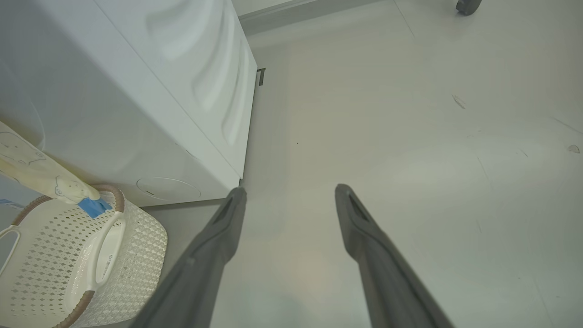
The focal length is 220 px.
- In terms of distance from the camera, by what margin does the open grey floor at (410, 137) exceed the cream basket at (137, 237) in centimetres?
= 7.8
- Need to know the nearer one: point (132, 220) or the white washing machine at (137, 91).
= white washing machine at (137, 91)
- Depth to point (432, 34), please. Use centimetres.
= 59.8
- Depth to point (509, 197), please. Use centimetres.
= 34.7
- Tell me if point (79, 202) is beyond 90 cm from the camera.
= No
